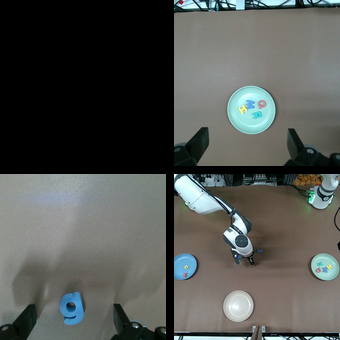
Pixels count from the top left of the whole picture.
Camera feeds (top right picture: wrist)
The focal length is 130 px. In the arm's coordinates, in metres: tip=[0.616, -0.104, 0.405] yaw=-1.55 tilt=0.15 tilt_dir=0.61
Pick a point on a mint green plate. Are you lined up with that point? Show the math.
Mint green plate: at (235, 119)
Going straight down, the gripper lands at: (262, 102)
Offset right in the picture ~ -0.118 m
Offset up in the picture ~ -0.070 m
Picture right, in the arm's axes = (cos(yaw), sin(yaw)) = (cos(-1.55), sin(-1.55)) = (0.021, -1.000)
Picture up, in the arm's axes = (-sin(yaw), cos(yaw)) = (1.000, 0.021)
Move = offset right * picture right + offset up * picture up = -0.118 * (0.021, -1.000) + (-0.070) * (1.000, 0.021) = (-0.072, 0.117) m
Goal = tip + move = (0.616, -0.104) + (-0.072, 0.117) = (0.544, 0.013) m
Distance to move = sqrt((-0.072)**2 + 0.117**2) = 0.137 m
Lined up (within 0.02 m)? 0.137 >= 0.02, so no
